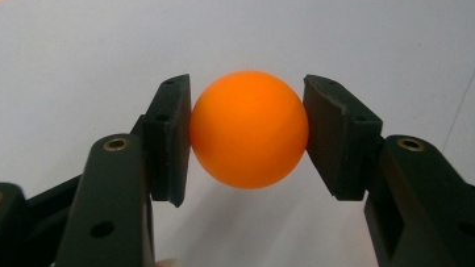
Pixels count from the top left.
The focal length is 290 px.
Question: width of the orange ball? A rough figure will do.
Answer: 4 cm

